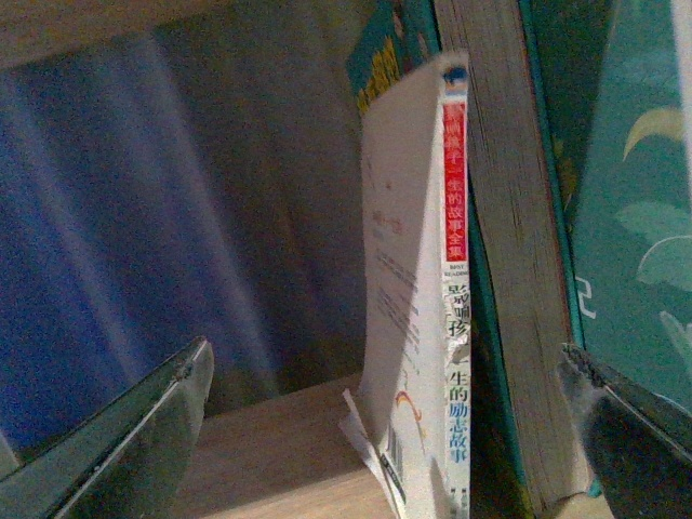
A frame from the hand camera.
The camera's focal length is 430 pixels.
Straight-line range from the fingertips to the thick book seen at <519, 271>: 0.094m.
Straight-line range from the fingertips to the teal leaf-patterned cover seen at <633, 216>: 0.091m.
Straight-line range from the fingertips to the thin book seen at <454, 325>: 0.040m.
